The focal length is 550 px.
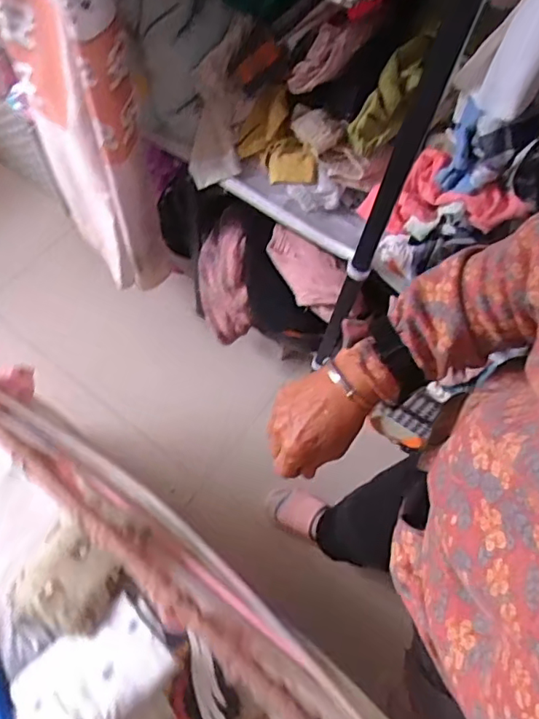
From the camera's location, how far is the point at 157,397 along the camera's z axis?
58.30 inches

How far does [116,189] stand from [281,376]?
0.682 meters

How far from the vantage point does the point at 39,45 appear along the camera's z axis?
2.838 ft

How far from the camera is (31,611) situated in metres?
0.719

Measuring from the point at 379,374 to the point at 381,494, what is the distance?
473 mm

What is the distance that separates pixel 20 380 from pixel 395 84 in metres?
0.794

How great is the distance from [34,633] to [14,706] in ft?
0.259

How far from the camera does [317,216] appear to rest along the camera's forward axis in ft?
3.201

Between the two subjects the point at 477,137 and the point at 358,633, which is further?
the point at 358,633

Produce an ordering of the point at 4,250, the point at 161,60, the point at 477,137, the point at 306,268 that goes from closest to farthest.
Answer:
the point at 477,137 < the point at 161,60 < the point at 306,268 < the point at 4,250

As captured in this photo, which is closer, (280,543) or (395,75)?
(395,75)

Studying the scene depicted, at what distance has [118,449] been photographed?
4.769ft

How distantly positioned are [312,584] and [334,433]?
89.6cm

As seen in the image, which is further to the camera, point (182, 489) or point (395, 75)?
point (182, 489)

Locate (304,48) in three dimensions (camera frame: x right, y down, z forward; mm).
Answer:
(58, -507, 862)

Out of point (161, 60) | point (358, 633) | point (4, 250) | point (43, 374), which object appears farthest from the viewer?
point (4, 250)

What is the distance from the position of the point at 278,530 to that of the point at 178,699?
0.638 metres

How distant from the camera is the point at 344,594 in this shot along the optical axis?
1.287 metres

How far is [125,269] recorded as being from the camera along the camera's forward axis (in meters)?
1.310

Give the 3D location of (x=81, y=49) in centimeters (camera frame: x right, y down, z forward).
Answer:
(-27.5, -45.4, 76.7)

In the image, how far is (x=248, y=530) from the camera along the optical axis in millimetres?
1335

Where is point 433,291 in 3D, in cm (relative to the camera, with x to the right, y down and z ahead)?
(14.0, -6.0, 47.0)

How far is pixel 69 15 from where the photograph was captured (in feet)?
2.391
